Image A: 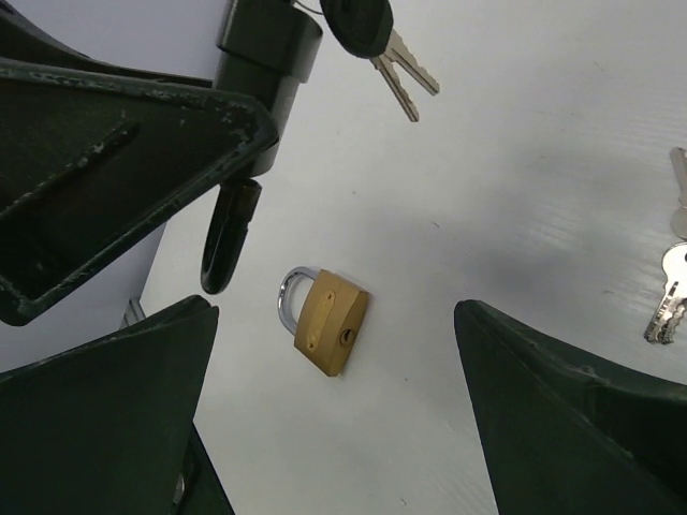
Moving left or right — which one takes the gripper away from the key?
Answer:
Left.
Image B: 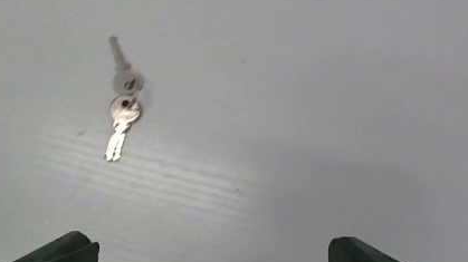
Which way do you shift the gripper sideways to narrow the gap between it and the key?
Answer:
Left.
